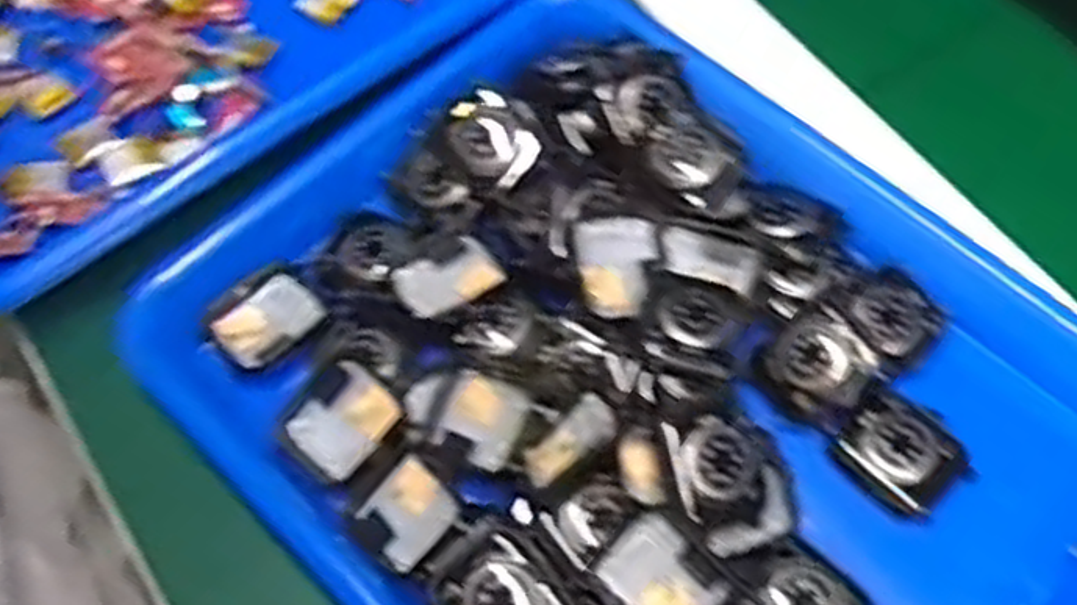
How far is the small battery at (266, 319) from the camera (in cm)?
43.5
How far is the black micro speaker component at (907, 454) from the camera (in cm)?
40.2
